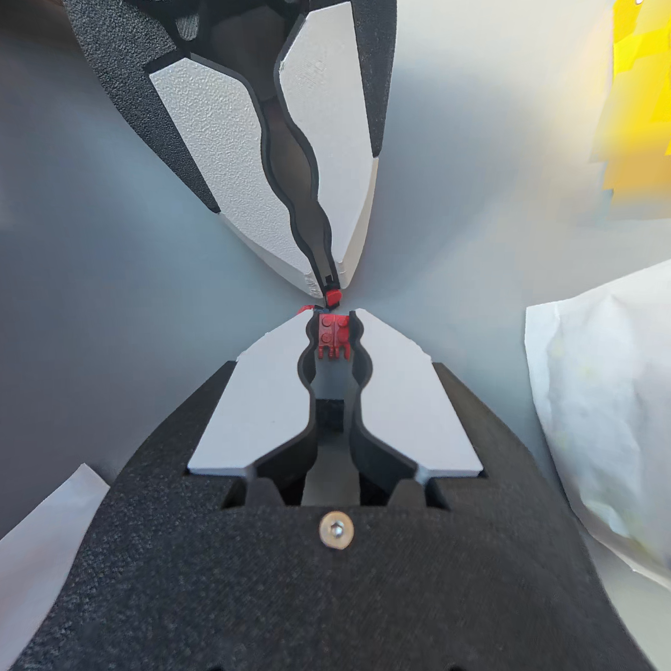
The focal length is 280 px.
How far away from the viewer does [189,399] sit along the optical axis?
0.079m

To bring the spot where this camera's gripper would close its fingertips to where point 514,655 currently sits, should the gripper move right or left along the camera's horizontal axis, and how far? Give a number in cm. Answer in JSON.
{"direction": "right", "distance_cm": 2.4}

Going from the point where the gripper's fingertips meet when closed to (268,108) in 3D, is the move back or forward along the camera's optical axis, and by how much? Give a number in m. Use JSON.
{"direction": "forward", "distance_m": 0.024}

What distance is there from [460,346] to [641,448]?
7.5cm

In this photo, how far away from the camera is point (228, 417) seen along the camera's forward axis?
74 mm

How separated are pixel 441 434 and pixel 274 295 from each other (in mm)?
113

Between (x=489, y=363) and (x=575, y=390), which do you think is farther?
(x=489, y=363)

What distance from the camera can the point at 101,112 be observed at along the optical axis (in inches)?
6.56

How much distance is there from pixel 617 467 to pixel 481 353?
6.8cm

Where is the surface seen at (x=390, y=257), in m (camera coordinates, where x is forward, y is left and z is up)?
(0.159, -0.031, 0.044)

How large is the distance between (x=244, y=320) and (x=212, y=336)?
0.018 metres

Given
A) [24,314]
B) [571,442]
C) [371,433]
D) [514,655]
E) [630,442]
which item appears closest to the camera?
[514,655]

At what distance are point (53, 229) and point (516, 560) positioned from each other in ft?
0.776

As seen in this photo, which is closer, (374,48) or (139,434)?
(374,48)

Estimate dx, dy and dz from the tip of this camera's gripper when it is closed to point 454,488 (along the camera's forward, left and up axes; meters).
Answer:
(-0.083, -0.026, -0.043)

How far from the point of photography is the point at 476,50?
17.9cm

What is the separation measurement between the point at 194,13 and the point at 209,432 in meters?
0.116

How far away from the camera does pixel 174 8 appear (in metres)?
0.078

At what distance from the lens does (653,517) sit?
0.091m

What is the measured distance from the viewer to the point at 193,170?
9.7 cm

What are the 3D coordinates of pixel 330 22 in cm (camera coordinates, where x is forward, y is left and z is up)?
(8.4, 0.1, 9.3)

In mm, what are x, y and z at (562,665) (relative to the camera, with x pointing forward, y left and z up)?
(37, -30, -43)

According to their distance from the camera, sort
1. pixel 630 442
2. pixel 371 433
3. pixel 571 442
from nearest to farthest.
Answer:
pixel 371 433
pixel 630 442
pixel 571 442

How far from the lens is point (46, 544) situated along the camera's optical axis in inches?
5.11

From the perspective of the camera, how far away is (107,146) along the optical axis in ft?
0.538

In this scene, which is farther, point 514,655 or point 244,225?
point 244,225

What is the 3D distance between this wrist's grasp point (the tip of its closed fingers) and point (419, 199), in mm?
88
